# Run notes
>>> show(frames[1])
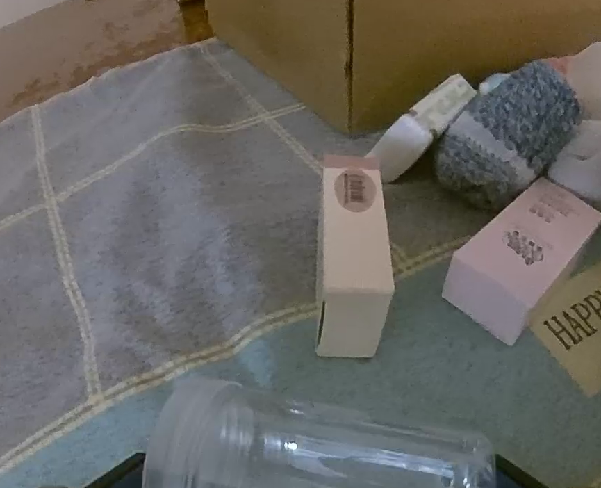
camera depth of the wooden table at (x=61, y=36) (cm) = 50.0
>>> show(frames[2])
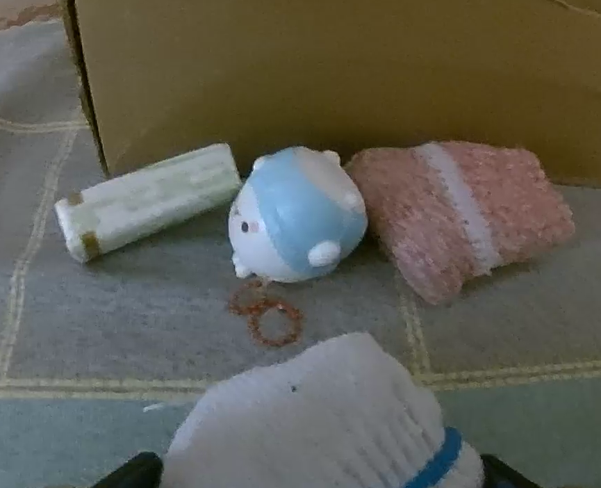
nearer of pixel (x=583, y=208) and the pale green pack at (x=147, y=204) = pale green pack at (x=147, y=204)
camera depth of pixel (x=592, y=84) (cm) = 19.5
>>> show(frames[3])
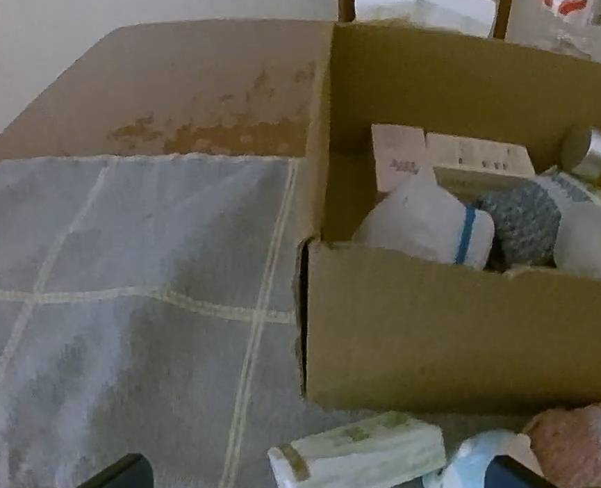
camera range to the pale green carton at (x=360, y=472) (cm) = 17.3
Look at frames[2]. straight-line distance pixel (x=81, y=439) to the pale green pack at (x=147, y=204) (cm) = 8.0
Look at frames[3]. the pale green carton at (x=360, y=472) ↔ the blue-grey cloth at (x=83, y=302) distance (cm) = 18.9
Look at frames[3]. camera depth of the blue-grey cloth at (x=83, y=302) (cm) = 27.9
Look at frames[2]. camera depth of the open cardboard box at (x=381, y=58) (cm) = 18.3
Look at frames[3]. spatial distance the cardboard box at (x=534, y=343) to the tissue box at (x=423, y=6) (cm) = 36.2
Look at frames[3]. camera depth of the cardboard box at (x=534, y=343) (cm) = 17.8
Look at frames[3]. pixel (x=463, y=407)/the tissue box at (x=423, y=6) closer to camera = pixel (x=463, y=407)
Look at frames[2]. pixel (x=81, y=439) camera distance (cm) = 14.8
